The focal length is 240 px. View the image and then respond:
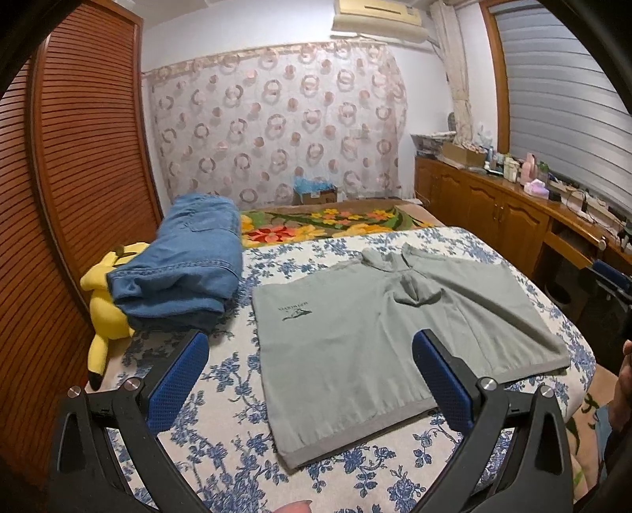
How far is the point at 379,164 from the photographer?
80.65 inches

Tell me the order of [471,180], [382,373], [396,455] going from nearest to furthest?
[396,455], [382,373], [471,180]

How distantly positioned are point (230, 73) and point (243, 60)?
0.16m

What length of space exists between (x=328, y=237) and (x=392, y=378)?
955mm

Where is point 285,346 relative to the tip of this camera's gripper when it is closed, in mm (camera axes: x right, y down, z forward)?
(-28, 61, 153)

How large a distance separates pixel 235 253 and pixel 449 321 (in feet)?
1.02

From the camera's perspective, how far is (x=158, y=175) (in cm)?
180.2

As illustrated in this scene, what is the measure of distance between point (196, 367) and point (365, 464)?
0.17 meters

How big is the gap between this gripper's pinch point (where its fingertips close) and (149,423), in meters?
0.09

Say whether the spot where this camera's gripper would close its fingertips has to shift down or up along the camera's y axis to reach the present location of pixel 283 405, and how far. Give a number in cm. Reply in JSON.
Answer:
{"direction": "down", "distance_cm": 10.5}

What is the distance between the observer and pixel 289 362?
0.26 m

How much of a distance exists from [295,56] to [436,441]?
91.97 inches

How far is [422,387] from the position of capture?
21.6 centimetres

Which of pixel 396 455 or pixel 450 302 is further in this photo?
pixel 450 302

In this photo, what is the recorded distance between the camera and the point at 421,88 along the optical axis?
65.44 inches

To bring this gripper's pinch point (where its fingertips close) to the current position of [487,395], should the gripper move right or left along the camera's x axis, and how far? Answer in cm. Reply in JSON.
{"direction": "right", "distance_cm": 5.7}

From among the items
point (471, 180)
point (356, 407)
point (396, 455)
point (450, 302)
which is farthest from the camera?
point (471, 180)

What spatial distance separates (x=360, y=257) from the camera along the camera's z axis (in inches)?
17.51

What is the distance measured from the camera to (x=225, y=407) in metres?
0.21

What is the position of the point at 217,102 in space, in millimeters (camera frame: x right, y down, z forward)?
(-771, -1377, 1604)

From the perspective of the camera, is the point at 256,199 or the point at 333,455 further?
the point at 256,199

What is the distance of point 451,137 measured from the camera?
1.68 m

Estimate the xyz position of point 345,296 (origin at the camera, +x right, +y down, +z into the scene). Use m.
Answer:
(0.053, 0.044, 0.358)

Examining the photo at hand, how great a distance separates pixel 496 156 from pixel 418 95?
3.023 feet

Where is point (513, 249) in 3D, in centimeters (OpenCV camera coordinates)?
(126.8, -10.5, 112.5)

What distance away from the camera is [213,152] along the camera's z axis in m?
1.83

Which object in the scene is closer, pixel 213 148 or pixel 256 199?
pixel 213 148
